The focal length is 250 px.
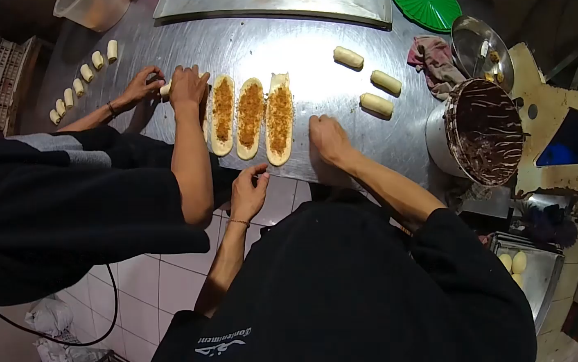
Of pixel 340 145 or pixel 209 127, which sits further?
pixel 209 127

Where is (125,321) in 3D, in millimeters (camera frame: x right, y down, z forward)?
(-1313, 1146, 1490)

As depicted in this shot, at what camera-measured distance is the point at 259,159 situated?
0.589m

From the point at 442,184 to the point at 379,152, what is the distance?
189 mm

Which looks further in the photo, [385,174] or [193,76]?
[193,76]

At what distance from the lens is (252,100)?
59.0cm

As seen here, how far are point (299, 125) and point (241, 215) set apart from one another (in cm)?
25.9

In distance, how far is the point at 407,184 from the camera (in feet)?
1.297

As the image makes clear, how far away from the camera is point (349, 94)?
581mm

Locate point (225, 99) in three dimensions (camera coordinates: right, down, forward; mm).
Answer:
(-156, -204, 592)

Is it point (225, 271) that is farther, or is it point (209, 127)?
point (209, 127)

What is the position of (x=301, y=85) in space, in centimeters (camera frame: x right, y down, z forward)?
(3.4, -23.5, 59.2)

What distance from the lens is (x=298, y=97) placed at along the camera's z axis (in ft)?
1.941

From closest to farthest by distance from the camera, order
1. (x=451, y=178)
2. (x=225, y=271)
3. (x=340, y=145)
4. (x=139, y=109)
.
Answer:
(x=225, y=271), (x=340, y=145), (x=451, y=178), (x=139, y=109)

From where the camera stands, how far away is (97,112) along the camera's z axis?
17.69 inches

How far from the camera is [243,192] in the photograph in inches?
19.17

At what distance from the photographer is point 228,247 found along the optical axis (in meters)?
0.440

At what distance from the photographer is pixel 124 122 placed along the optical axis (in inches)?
24.90

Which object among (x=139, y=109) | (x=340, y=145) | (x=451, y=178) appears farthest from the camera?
(x=139, y=109)

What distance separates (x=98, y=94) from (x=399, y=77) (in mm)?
934

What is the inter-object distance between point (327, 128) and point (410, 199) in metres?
0.219

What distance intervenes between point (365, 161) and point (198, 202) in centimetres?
30.0

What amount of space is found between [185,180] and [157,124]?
381 mm
